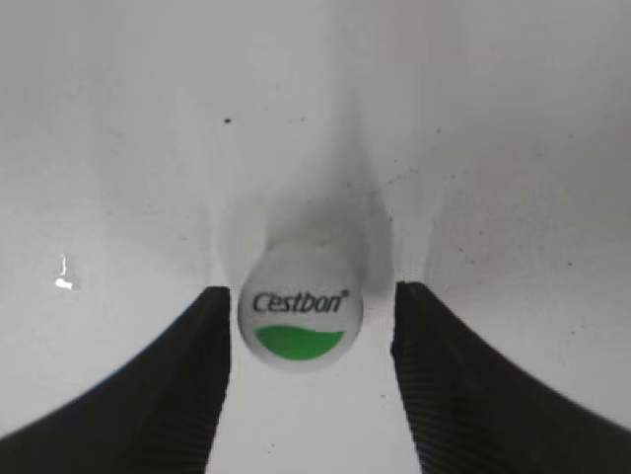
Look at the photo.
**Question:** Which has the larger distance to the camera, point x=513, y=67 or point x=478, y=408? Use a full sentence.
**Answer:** Between point x=513, y=67 and point x=478, y=408, the object deeper in the scene is point x=513, y=67.

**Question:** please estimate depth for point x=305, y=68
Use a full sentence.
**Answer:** Point x=305, y=68 is at a depth of 4.6 inches.

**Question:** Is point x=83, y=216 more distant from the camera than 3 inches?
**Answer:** yep

